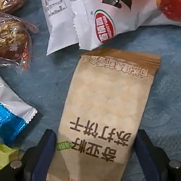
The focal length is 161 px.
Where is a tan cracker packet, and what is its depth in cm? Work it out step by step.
Location: (108, 114)
Opposite edges: (63, 109), (136, 133)
Apparent span = sqrt((136 - 63)^2 + (133 - 109)^2) = 77 px
Physical span ≈ 5.6 cm
Distance = focal length * physical span / apparent span = 161 * 5.6 / 77 = 11.7 cm
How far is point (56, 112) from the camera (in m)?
0.132
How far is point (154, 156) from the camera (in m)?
0.080
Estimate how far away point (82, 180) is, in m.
0.106
